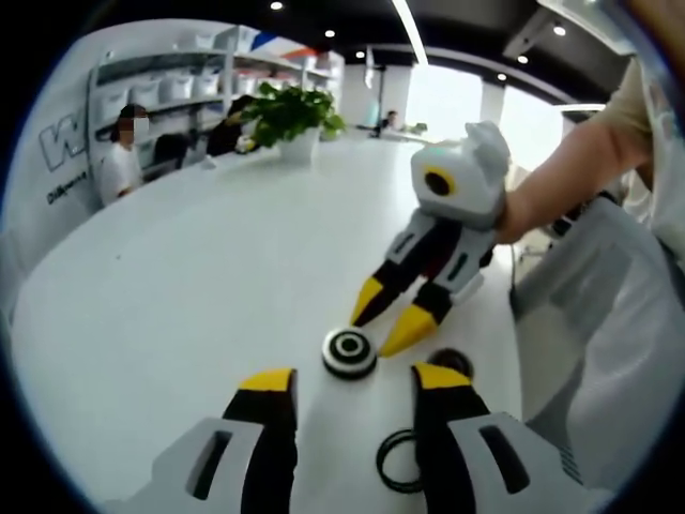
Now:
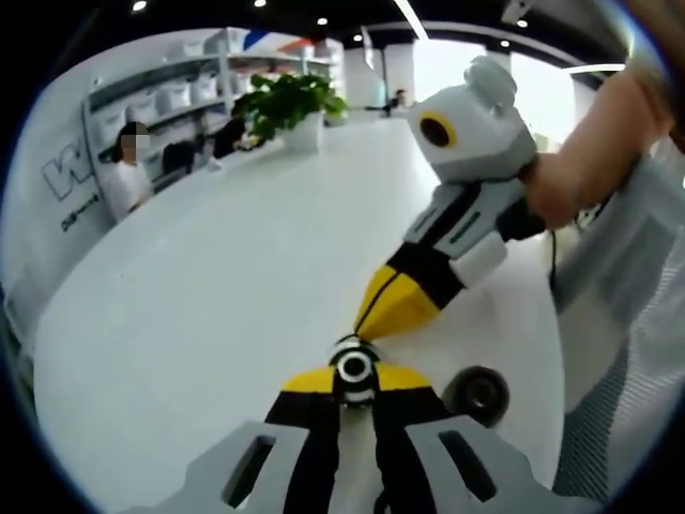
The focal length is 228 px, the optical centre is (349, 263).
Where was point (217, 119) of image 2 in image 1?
[212, 116]
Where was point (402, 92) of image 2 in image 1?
[394, 114]
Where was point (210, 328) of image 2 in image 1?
[219, 311]
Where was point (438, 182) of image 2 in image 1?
[416, 207]
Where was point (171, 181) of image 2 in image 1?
[163, 172]
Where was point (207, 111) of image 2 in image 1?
[203, 107]
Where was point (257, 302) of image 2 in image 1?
[264, 292]
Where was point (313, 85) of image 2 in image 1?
[316, 101]
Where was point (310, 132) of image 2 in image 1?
[306, 145]
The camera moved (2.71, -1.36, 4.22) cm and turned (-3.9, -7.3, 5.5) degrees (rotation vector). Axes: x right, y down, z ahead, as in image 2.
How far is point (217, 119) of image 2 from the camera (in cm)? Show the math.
In image 1: (212, 116)
Lens distortion: too large to triangulate
Depth by eye ≈ 185.3 cm
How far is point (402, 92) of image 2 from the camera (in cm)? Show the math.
In image 1: (394, 114)
Lens distortion: too large to triangulate
Depth by eye ≈ 377.2 cm
